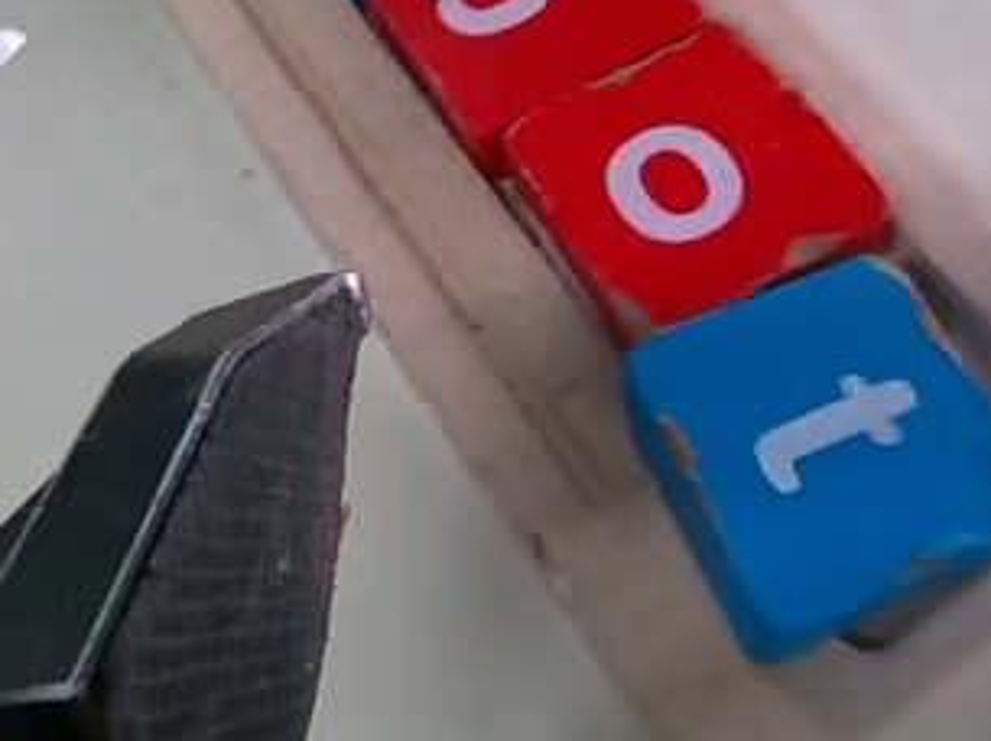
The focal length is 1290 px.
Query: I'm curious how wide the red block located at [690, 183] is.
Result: Roughly 3.0 centimetres
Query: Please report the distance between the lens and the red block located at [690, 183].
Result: Roughly 13.1 centimetres
